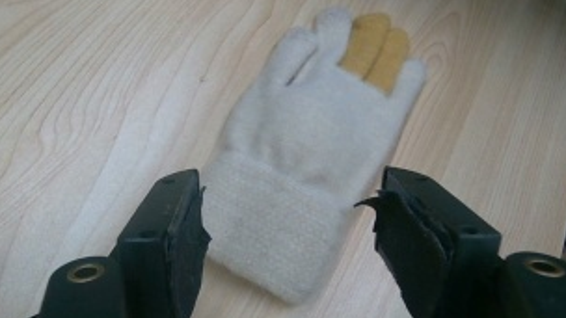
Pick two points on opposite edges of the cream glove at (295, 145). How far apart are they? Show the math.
Real span ≈ 8.5 cm
Opposite edges: (231, 113), (370, 183)
Span in the image = √((370 − 231)² + (183 − 113)²) = 156 px
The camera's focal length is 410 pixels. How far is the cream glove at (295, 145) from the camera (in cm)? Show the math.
Depth = focal length × real span / span in the image = 410 × 8.5 / 156 = 22.3 cm
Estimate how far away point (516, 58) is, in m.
0.293
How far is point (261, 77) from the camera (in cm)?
23.2
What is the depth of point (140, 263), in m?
0.077
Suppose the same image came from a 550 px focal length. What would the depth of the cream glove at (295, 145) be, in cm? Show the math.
Depth = focal length × real span / span in the image = 550 × 8.5 / 156 = 30.0 cm
